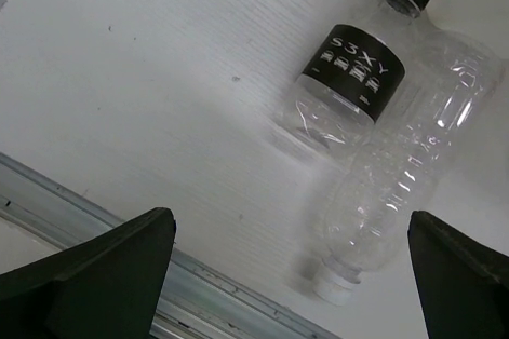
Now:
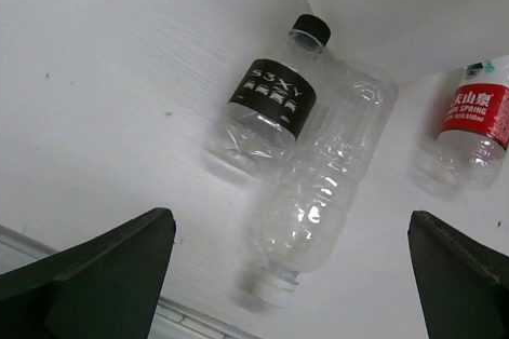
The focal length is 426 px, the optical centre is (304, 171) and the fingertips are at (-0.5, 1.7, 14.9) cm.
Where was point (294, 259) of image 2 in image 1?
[357, 257]
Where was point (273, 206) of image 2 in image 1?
[341, 194]
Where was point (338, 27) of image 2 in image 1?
out of view
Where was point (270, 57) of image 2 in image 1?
[355, 23]
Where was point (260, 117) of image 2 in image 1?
[336, 96]
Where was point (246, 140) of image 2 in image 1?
[316, 121]
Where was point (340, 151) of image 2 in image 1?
[425, 142]
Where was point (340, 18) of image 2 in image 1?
out of view
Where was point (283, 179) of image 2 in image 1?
[355, 167]
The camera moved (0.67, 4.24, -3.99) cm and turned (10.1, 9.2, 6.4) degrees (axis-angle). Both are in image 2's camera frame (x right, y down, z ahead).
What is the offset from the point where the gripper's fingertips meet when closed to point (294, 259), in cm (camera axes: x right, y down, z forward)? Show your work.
Match in image 1: (357, 257)
Lens distortion: small
Corrected for the turn = (357, 257) rotated by (-10.1, -9.2, -6.4) degrees = (303, 335)
Disparity in y = 335 − 259 = 76 px
Pixels from centre = 335 − 171 = 164 px
Depth = (focal length × move down − pixels from centre × move ahead) / disparity = (426 × 4.24 − 164 × (-3.99)) / 76 = (1806.24 − (-654.36)) / 76 = 2460.6 / 76 = 32.4 cm
Right of the camera = (x − centre x) × depth / focal length = (294 − 304) × 32.4 / 426 = -0.8 cm
Down from the camera = (y − centre y) × depth / focal length = (259 − 171) × 32.4 / 426 = 6.7 cm
From the fingertips = (right, down, depth) − fingertips = (-0.8, 6.7, 32.4) − (-0.5, 1.7, 14.9) = (-0.3, 5.0, 17.5) cm
Between the fingers? no
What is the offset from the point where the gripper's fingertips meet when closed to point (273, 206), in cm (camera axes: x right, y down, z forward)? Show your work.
Match in image 1: (341, 194)
Lens distortion: small
Corrected for the turn = (341, 194) rotated by (-10.1, -9.2, -6.4) degrees = (279, 270)
Disparity in y = 270 − 206 = 64 px
Pixels from centre = 270 − 171 = 99 px
Depth = (focal length × move down − pixels from centre × move ahead) / disparity = (426 × 4.24 − 99 × (-3.99)) / 64 = (1806.24 − (-395.01)) / 64 = 2201.25 / 64 = 34.4 cm
Right of the camera = (x − centre x) × depth / focal length = (273 − 304) × 34.4 / 426 = -2.5 cm
Down from the camera = (y − centre y) × depth / focal length = (206 − 171) × 34.4 / 426 = 2.8 cm
From the fingertips = (right, down, depth) − fingertips = (-2.5, 2.8, 34.4) − (-0.5, 1.7, 14.9) = (-2.0, 1.1, 19.5) cm
Between the fingers? no
